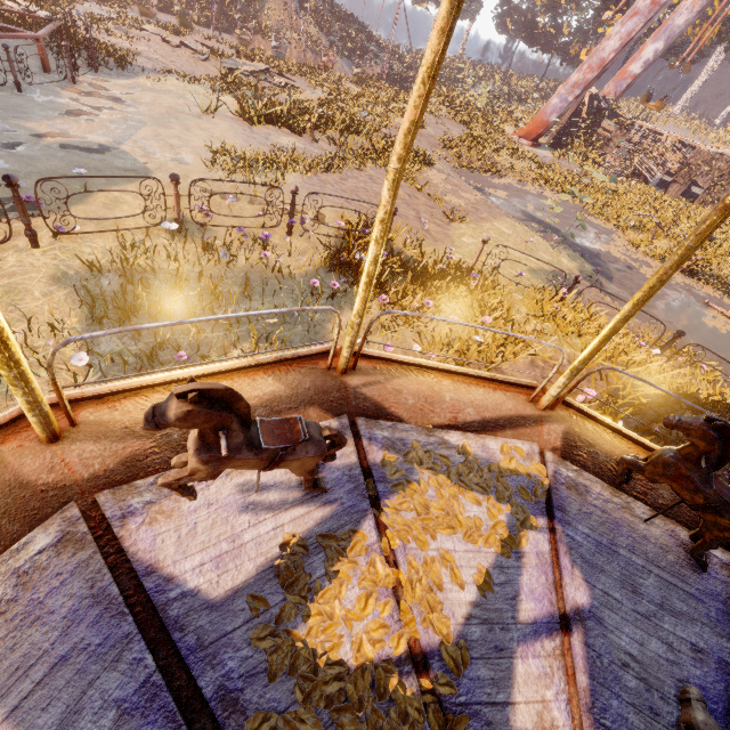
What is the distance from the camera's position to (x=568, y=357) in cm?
574

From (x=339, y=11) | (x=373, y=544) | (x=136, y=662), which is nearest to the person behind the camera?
(x=136, y=662)

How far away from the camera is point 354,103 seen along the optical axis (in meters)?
18.5

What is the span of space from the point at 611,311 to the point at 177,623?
1117cm

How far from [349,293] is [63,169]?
611cm

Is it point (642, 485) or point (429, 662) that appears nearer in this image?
point (429, 662)

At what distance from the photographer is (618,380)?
5.30m

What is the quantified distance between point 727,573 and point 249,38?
121 feet

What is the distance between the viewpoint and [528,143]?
1045 inches

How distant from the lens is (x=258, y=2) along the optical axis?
2931 centimetres

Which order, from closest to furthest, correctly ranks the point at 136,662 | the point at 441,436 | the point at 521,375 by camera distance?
1. the point at 136,662
2. the point at 441,436
3. the point at 521,375

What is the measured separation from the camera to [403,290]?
635 centimetres

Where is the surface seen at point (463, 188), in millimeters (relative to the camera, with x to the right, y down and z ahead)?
(3592, -6416, 13289)

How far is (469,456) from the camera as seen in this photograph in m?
2.86

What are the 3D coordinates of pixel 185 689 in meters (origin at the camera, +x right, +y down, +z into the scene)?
(-0.79, 1.43, 1.61)

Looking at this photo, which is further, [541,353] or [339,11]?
[339,11]

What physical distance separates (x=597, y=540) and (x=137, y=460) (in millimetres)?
3188

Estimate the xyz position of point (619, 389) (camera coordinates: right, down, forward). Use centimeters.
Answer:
(386, 37, 552)

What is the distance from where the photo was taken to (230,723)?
1.55 meters

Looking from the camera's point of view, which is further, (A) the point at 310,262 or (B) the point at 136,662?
(A) the point at 310,262

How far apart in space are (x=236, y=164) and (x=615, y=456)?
9649 millimetres

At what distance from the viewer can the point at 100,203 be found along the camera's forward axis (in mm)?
6496

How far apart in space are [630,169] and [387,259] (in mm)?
26386
